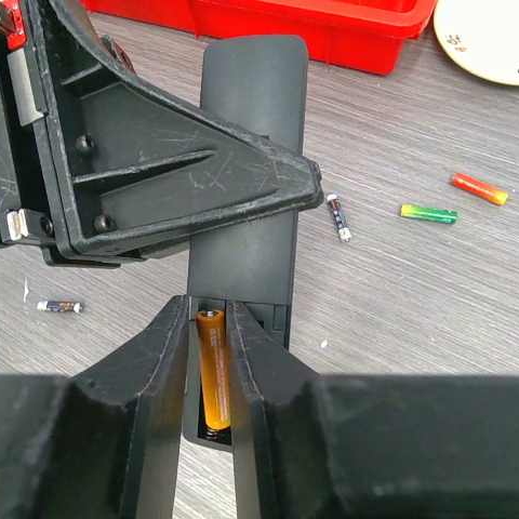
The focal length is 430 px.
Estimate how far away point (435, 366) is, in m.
0.314
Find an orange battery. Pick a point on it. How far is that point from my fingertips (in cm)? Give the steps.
Where the fingertips would meet: at (205, 310), depth ≈ 14.9 cm
Orange battery: at (210, 321), depth ≈ 14.1 cm
Forward = object depth − fingertip depth = 14.1 − 14.9 = -0.8 cm
Right of the fingertips ≈ 0.2 cm
Down from the fingertips ≈ 0.3 cm
Straight-line distance = √(forward² + right² + down²) = √((-0.8)² + 0.2² + 0.3²) = 0.9 cm
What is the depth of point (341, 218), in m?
0.355
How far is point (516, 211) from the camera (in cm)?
33.7
